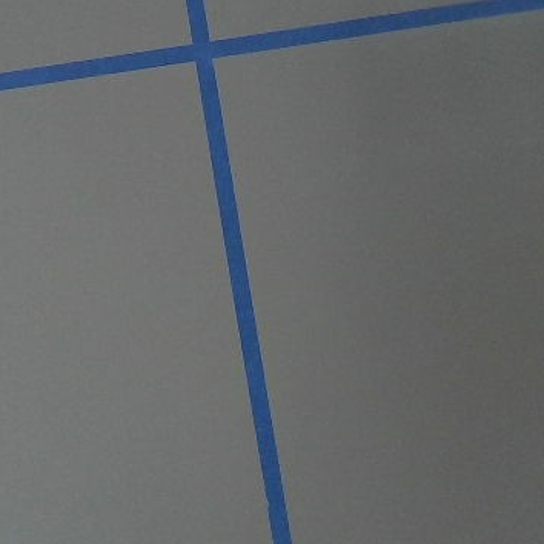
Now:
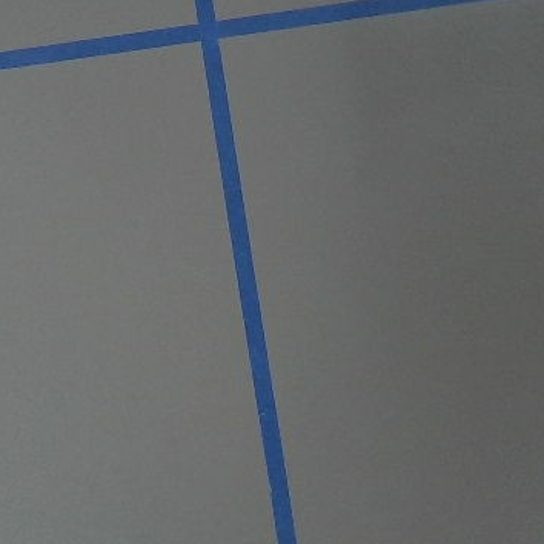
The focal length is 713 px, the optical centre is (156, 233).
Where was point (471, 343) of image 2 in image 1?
[464, 357]
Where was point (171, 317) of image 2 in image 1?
[168, 333]
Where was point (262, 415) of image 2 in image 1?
[258, 430]
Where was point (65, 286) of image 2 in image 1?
[63, 304]
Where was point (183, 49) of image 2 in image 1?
[178, 69]
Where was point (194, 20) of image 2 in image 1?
[188, 41]
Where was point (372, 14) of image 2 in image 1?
[365, 33]
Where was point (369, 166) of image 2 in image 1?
[363, 183]
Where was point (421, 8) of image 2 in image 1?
[413, 26]
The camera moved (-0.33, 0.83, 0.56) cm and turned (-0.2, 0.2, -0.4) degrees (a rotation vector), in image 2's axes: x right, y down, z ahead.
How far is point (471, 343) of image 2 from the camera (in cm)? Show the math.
In image 1: (464, 357)
Lens distortion: small
With the camera's turn undone = (464, 357) rotated by (0.2, -0.2, 0.4) degrees = (460, 356)
Shift in y = 356 - 343 = 13 px
Pixels from centre = 356 - 233 = 123 px
Depth = (focal length * move down - pixels from centre * move ahead) / shift = (713 * 0.83 - 123 * 0.56) / 13 = (591.79 - 68.88) / 13 = 522.91 / 13 = 40.2 cm
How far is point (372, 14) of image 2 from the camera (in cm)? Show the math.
In image 1: (365, 33)
Lens distortion: small
With the camera's turn undone = (365, 33) rotated by (0.2, -0.2, 0.4) degrees = (364, 32)
Shift in y = 32 - 14 = 18 px
Pixels from centre = 32 - 233 = -201 px
Depth = (focal length * move down - pixels from centre * move ahead) / shift = (713 * 0.83 - (-201) * 0.56) / 18 = (591.79 - (-112.56)) / 18 = 704.35 / 18 = 39.1 cm
